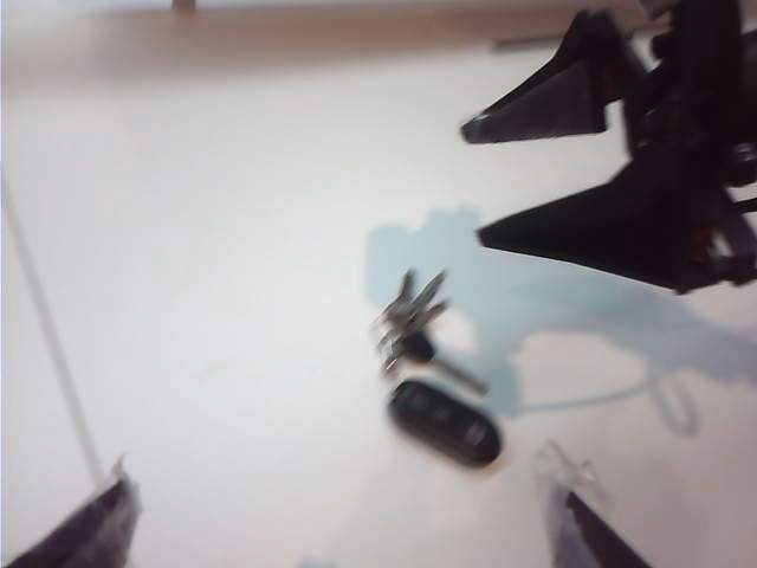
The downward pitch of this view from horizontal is 49 deg.
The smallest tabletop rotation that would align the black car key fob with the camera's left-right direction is 27 deg.
